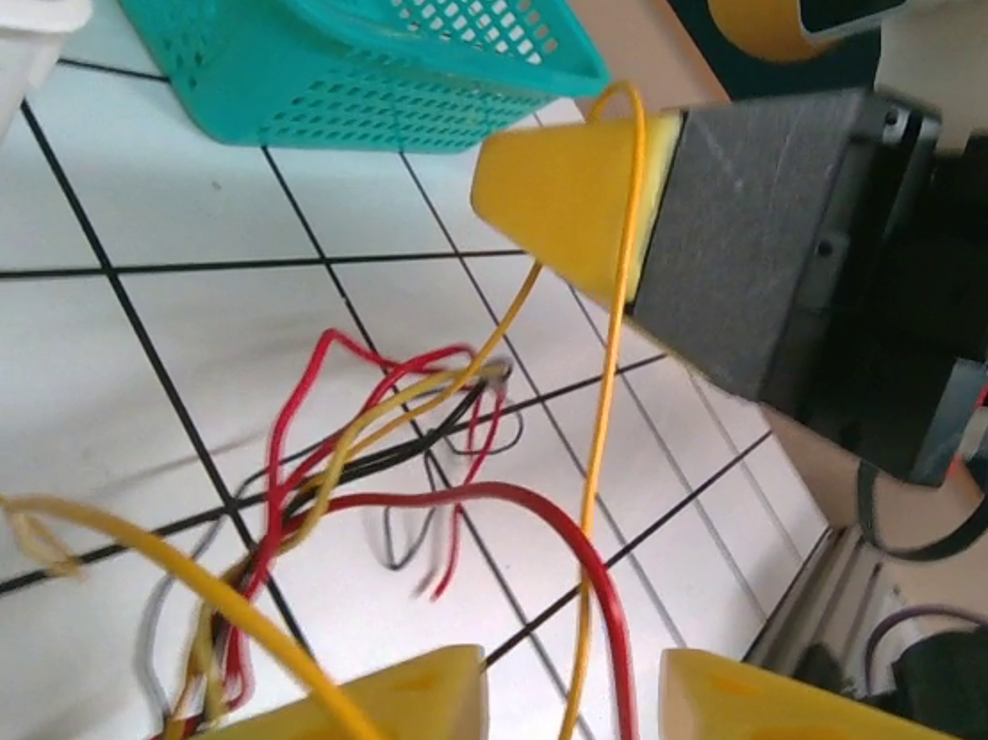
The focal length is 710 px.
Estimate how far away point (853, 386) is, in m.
0.137
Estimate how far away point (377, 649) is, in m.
0.265
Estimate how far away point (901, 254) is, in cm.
13.1
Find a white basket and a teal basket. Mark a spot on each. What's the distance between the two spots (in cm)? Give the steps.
White basket: pixel (36, 24), depth ≈ 18.6 cm
Teal basket: pixel (373, 72), depth ≈ 30.4 cm
Gap in the image plane ≈ 7.4 cm
Depth gap = 30.4 − 18.6 = 11.8 cm
Distance = √(gap in the image plane² + depth gap²) = √(7.4² + 11.8²) = 13.9 cm
